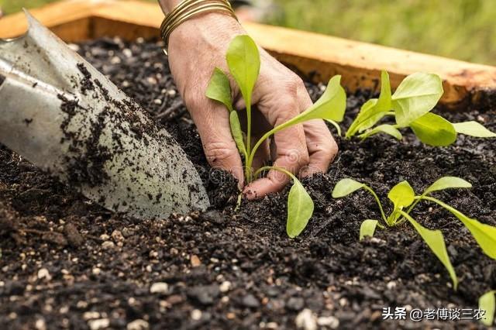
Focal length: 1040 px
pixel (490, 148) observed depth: 41.4 inches
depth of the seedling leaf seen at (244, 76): 35.6 inches
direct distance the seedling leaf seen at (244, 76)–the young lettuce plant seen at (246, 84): 0.4 inches
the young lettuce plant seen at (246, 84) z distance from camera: 35.9 inches
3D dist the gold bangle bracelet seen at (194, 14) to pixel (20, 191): 9.4 inches
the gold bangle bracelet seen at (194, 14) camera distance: 39.0 inches
